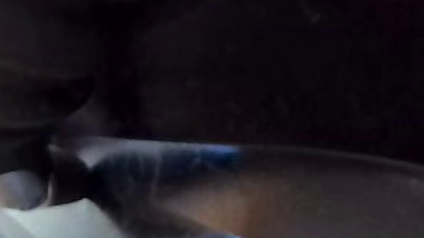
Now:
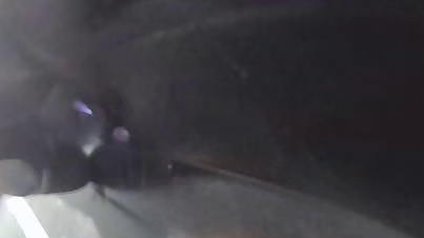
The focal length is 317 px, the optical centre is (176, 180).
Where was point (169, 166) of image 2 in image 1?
moved
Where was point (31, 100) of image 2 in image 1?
moved
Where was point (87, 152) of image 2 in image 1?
moved
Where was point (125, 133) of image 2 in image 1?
moved
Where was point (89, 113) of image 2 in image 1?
moved
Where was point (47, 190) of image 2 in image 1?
on the gripper
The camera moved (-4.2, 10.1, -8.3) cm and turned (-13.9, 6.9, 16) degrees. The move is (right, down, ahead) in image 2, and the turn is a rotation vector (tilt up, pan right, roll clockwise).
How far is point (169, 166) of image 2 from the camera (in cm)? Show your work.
In image 1: it moved, so can't triangulate
Depth ≈ 10.4 cm
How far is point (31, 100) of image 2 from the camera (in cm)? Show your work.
In image 1: it moved, so can't triangulate
Depth ≈ 8.2 cm
